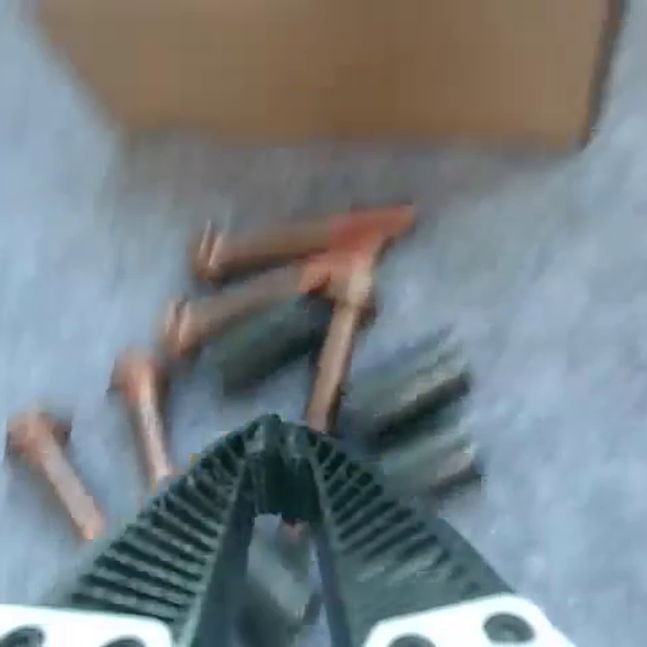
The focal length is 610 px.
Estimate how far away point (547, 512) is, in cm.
15.9
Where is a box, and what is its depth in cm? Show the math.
Position in the image: (239, 70)
Opposite edges: (77, 74), (604, 74)
Apparent span = 604 - 77 = 527 px
True span ~ 17.9 cm
Depth = focal length * true span / apparent span = 610 * 17.9 / 527 = 20.7 cm
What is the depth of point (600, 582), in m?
0.149
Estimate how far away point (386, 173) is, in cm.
21.1
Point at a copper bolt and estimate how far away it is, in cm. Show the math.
Position in the image: (38, 437)
Opposite edges: (19, 415), (97, 504)
Apparent span = sqrt((97 - 19)**2 + (504 - 415)**2) = 118 px
True span ~ 3.9 cm
Depth = focal length * true span / apparent span = 610 * 3.9 / 118 = 20.2 cm
